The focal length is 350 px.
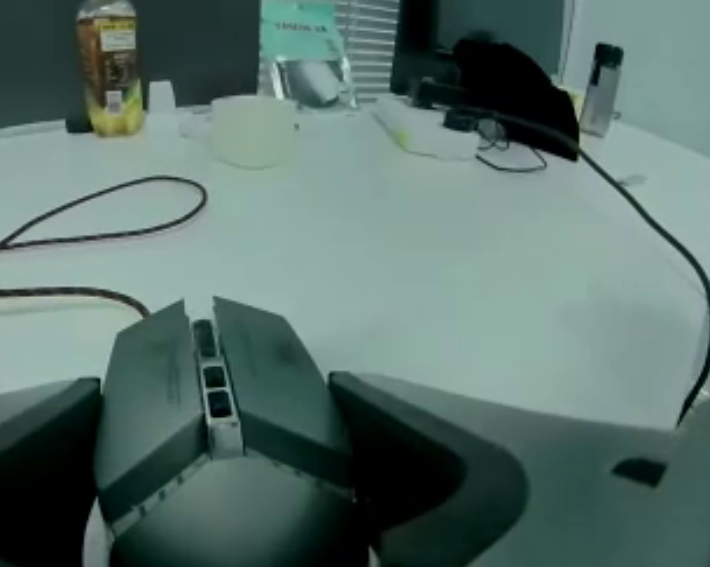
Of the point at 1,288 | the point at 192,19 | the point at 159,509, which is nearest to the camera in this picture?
the point at 159,509

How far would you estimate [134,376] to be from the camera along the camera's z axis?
86mm

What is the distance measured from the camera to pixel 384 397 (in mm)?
86

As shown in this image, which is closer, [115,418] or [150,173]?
[115,418]

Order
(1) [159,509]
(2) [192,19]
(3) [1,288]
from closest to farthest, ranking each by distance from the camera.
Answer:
1. (1) [159,509]
2. (3) [1,288]
3. (2) [192,19]

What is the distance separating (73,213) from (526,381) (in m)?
0.283

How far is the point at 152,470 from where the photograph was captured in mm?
68

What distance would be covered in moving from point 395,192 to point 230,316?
0.229 metres

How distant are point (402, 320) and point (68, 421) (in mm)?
148

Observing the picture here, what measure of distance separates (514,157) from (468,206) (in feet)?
0.746

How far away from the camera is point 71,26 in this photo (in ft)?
0.837

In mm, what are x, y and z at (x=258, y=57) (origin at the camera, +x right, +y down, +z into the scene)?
(-126, -340, 448)

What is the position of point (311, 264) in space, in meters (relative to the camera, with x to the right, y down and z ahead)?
(-0.024, -0.010, 0.203)

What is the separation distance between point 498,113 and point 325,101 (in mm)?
258

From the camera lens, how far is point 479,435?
70mm

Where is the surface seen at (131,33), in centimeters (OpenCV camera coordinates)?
(-23.0, -27.9, 27.2)

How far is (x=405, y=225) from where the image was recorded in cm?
26.3

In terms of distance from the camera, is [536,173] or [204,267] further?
[536,173]

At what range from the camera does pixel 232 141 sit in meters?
0.296

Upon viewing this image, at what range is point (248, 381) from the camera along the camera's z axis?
0.090m

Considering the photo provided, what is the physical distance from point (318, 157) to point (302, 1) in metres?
0.346

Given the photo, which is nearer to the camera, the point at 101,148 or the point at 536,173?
the point at 101,148

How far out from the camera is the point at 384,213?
0.271 metres
